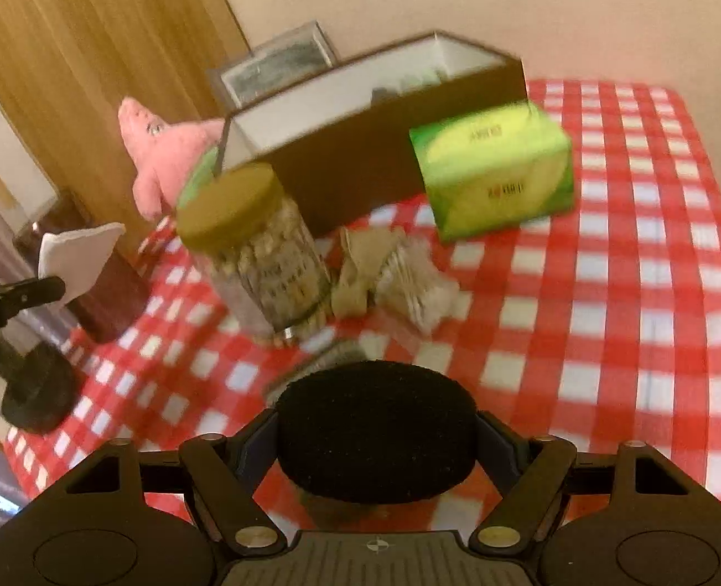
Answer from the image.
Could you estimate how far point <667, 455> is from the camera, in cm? 18.6 cm
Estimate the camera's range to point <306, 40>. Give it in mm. 655 mm
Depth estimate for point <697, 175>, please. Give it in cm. 32.1 cm
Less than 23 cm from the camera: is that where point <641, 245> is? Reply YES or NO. NO
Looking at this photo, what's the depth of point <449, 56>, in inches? 20.8 in
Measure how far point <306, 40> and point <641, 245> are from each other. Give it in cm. 64.9 cm
